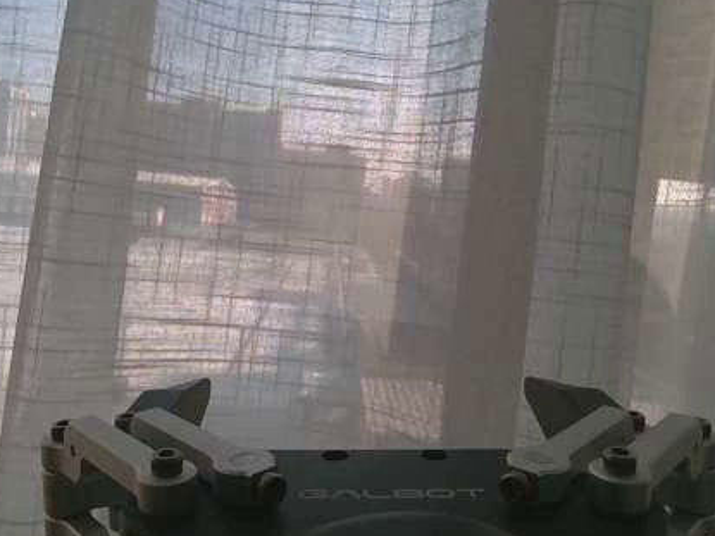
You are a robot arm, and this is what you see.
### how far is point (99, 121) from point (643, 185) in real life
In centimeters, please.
I get 28.3 cm.

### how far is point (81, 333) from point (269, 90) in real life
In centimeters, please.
I get 14.9 cm.

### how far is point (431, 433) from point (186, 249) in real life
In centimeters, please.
I get 15.3 cm.

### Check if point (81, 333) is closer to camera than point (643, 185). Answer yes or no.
Yes.

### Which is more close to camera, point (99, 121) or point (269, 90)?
point (99, 121)

